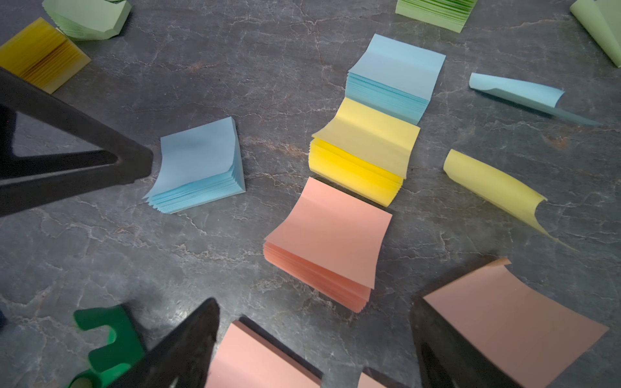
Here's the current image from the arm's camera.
Q1. Measuring x from the photo's centre, increasing to the right, is the curled page at (535,96)'s horizontal error negative or positive?
A1. positive

Q2. With the photo rotated by two full turns, is the curled page at (535,96) to the left or right of the blue page at (399,65)?
A2. right

